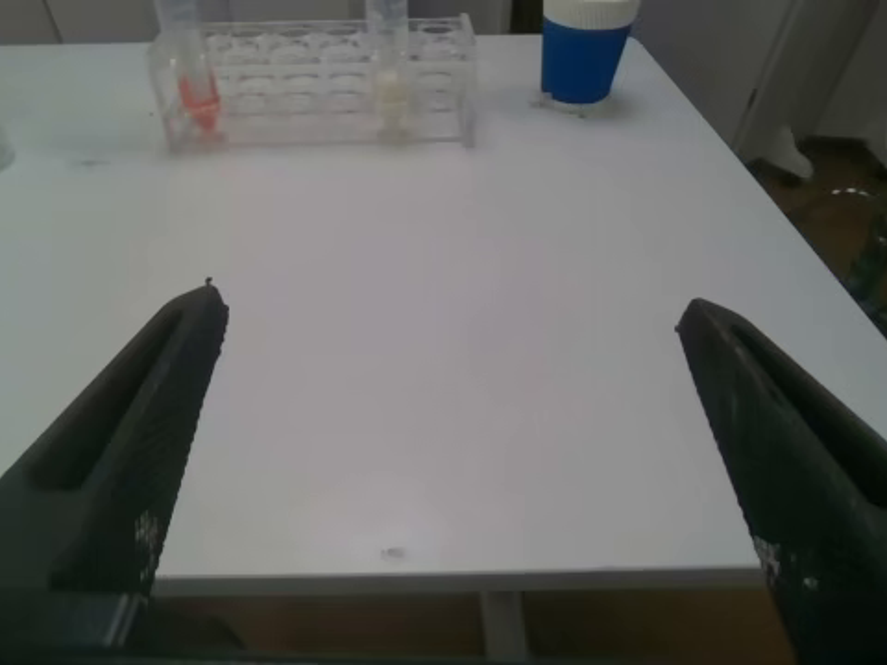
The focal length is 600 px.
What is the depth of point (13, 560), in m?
0.07
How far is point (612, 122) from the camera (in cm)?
49.4
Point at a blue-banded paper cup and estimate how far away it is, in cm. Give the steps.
Location: (573, 67)
Opposite edges: (544, 52), (621, 52)
Size in the image = 621 - 544 = 77 px
Physical size ~ 6.1 cm
Distance = focal length * physical size / size in the image = 600 * 6.1 / 77 = 47.5 cm
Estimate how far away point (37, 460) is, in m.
0.08
